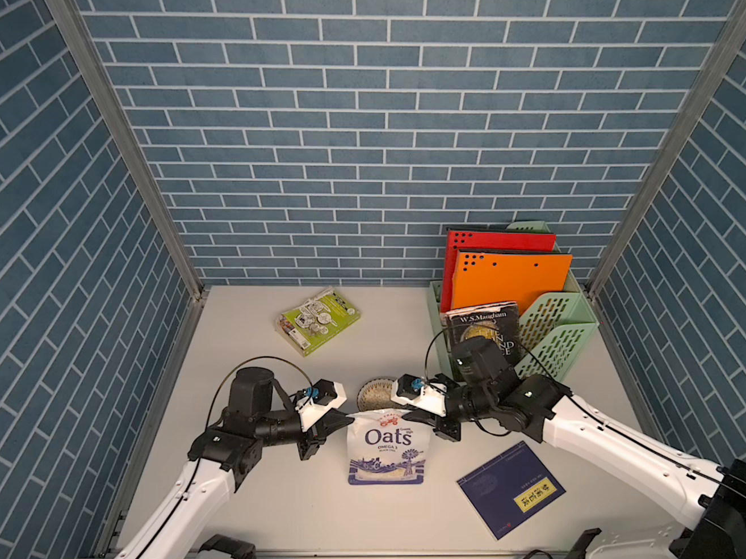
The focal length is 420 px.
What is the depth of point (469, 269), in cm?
88.5
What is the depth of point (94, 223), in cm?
82.7
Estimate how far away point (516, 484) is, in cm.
86.4
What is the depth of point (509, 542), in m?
0.811
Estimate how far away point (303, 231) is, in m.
1.118
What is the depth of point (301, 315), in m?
1.117
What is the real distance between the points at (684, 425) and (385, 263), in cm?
81.6
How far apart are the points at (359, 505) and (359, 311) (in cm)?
51.4
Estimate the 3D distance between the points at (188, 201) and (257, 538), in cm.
79.9
